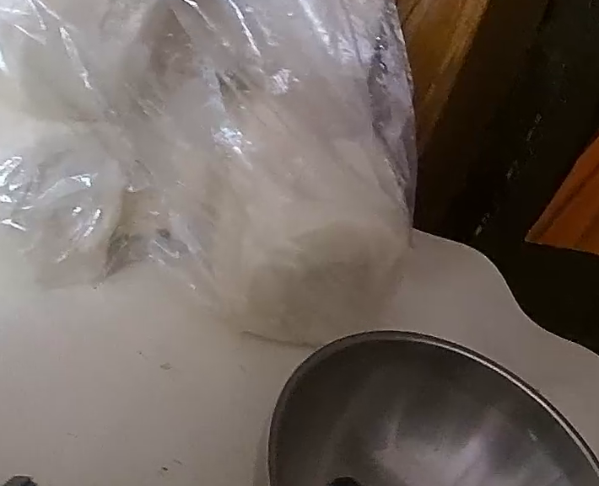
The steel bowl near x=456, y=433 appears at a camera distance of 20.6cm.
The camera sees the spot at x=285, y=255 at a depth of 22.5cm.
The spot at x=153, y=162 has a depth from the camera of 22.1cm.
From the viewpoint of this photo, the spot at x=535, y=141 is 60.5cm away.
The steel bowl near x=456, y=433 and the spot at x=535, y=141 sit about 47.1cm from each other.
